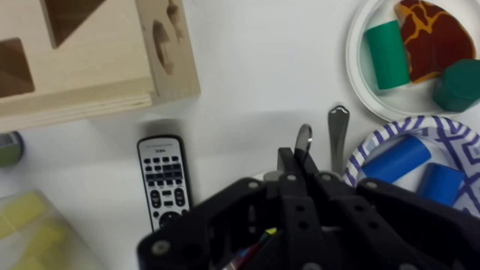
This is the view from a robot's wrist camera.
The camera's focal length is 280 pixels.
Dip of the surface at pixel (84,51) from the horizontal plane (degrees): 3
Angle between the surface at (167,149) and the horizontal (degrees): 1
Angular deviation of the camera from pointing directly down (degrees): 11
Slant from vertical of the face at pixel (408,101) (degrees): 84
